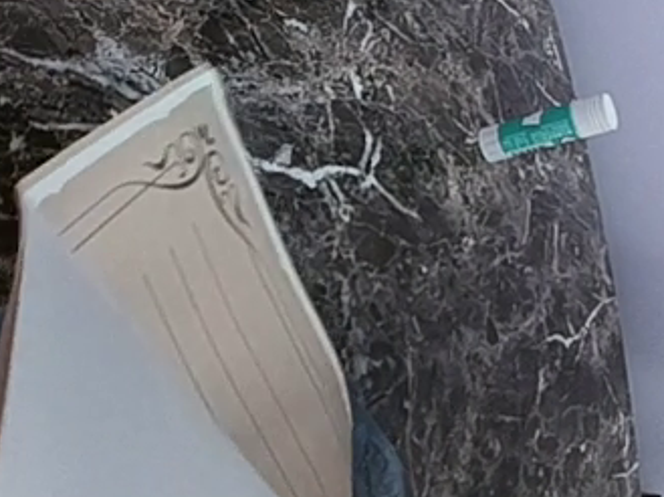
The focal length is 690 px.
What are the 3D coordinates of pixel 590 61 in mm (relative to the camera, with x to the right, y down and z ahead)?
(286, -207, 714)

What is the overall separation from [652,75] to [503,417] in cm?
46.1

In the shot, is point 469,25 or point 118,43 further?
point 469,25

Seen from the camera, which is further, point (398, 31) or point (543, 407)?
point (543, 407)

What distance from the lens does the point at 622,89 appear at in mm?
693

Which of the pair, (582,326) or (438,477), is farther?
(582,326)

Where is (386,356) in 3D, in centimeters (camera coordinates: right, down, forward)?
(2.5, 5.0, 31.7)

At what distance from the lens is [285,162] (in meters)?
0.286

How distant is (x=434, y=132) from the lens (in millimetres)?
394

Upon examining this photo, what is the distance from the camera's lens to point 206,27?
262 mm

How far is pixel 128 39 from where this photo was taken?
9.05 inches

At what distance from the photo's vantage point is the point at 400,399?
12.56 inches

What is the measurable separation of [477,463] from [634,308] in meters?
0.409

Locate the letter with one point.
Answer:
(186, 419)

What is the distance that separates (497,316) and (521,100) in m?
0.194

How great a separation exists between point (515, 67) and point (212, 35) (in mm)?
328

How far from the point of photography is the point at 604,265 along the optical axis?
24.19 inches

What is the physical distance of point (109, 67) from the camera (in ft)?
0.730
